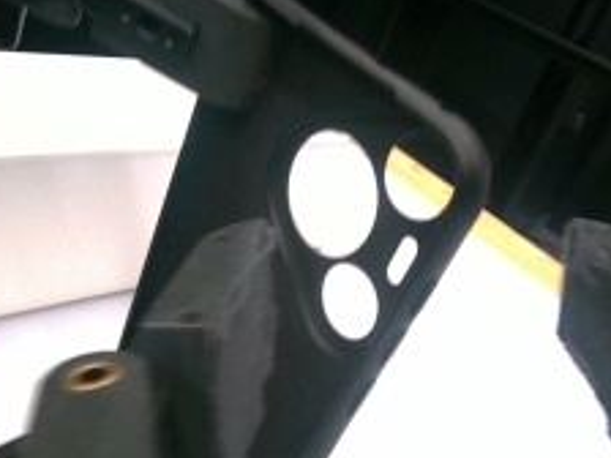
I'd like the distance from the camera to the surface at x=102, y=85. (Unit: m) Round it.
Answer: Approx. 0.4 m
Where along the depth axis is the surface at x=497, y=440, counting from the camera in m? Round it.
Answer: Approx. 0.3 m
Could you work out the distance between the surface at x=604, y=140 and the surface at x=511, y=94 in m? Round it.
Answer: Approx. 0.6 m
